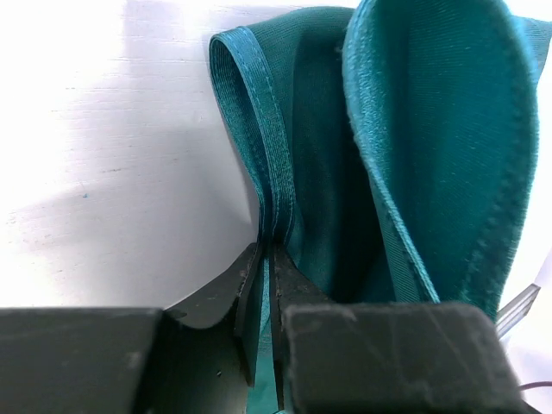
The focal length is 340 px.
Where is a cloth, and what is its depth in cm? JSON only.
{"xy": [380, 118], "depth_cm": 13.4}
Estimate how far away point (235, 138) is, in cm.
11.8
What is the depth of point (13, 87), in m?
0.08
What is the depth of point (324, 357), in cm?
3.6
